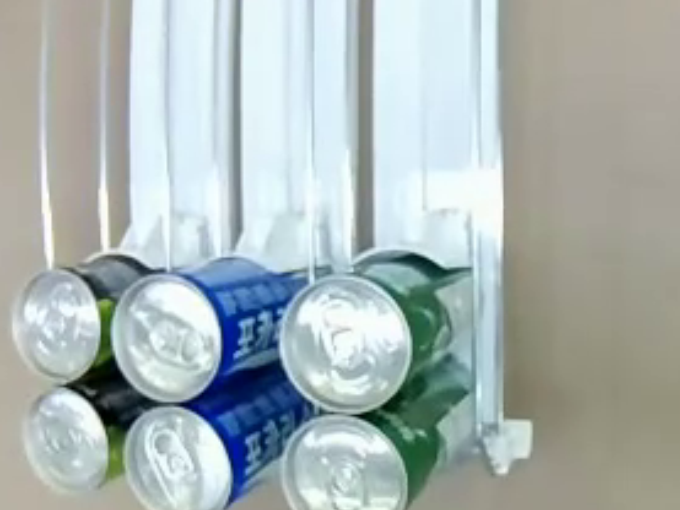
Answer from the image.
> distance from camera to the point at (x=521, y=79)? Don't use digits.
forty-four centimetres
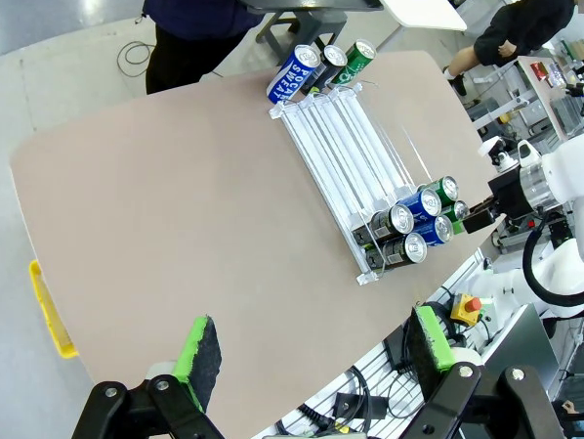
> distance from camera to the point at (x=35, y=162)? Don't use digits.
forty-five centimetres
